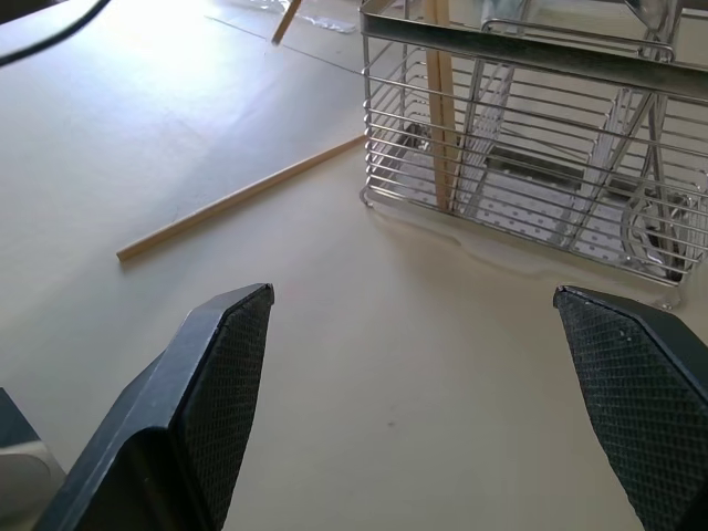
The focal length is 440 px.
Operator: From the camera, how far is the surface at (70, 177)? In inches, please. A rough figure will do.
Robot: About 15 inches.
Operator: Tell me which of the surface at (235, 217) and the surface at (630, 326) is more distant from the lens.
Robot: The surface at (235, 217) is farther.
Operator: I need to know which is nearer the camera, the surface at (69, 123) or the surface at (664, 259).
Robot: Looks like the surface at (664, 259).
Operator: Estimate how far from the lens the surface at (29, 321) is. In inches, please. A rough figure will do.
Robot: Close to 11 inches.
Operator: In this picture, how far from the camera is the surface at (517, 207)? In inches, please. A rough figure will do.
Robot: It's 11 inches away.
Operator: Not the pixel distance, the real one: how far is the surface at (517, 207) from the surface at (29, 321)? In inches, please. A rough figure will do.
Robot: About 13 inches, straight-line.
